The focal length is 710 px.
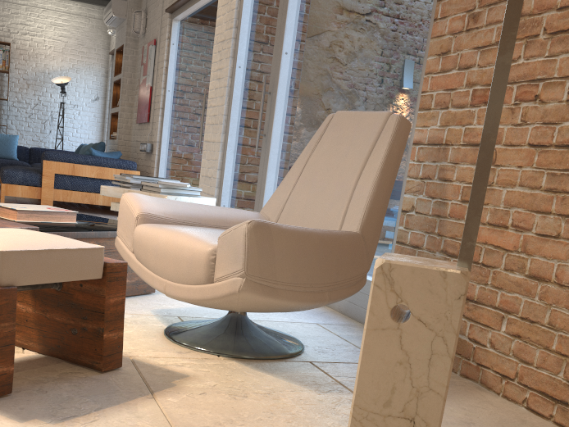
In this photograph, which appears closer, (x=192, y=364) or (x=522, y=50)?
(x=192, y=364)

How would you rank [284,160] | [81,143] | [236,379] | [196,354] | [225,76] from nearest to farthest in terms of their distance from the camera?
[236,379], [196,354], [284,160], [225,76], [81,143]

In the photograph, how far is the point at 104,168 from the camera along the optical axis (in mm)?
8106

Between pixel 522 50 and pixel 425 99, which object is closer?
pixel 522 50

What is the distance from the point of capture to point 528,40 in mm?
2733

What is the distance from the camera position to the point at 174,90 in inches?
327

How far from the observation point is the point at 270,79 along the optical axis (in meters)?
5.25

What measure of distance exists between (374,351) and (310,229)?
0.79 meters

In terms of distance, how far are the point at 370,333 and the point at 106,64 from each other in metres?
11.7

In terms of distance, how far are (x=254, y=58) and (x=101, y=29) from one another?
24.7 feet

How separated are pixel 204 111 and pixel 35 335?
4.49 m

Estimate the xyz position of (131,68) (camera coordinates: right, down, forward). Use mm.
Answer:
(-2071, -1925, 10039)

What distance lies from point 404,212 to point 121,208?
1.27m

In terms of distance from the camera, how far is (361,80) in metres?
4.11

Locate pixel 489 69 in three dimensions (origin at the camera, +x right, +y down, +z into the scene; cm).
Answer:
(78, -53, 291)

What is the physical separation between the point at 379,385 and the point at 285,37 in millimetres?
3712

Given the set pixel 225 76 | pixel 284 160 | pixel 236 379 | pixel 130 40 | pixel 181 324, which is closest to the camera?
pixel 236 379

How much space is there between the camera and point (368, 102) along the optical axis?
157 inches

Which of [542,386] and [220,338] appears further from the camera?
[220,338]

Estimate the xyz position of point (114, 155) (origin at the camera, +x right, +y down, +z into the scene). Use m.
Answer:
(-1.99, -0.67, 8.52)

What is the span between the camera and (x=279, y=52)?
5.15m

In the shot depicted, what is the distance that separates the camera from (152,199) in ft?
10.1

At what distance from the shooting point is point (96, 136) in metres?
12.6
